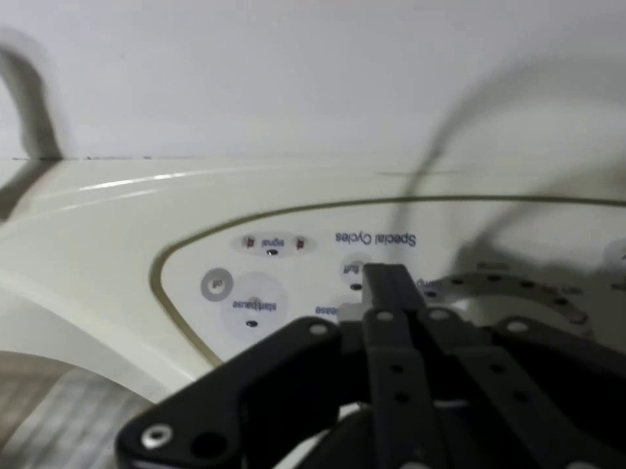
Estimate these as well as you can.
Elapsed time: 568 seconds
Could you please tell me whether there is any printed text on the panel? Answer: Yes, there is printed text on the panel.
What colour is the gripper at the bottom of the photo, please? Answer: The gripper is black.
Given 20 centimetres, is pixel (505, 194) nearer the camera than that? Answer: nope
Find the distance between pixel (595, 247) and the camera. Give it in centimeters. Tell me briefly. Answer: The depth is 23.3 centimetres.
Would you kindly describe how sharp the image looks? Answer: Somewhat soft and slightly blurry.
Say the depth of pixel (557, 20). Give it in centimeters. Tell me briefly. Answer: 20.8 centimetres.
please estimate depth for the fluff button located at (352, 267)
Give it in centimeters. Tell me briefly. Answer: It's 25.0 centimetres away.
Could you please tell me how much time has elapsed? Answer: 568 seconds
